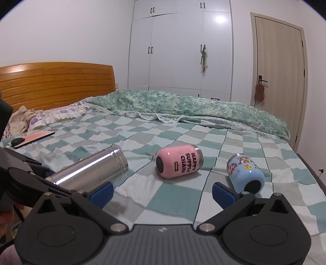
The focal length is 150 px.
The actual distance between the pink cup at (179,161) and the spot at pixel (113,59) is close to 226.3 cm.
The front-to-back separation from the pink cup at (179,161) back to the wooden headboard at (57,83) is 82.7 cm.
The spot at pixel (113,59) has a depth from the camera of 195.5 cm.
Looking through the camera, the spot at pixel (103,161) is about 21.7 cm away.
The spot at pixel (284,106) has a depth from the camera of 152.6 cm.
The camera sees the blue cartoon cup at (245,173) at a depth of 29.7 cm.
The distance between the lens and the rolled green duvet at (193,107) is 100.4 cm.
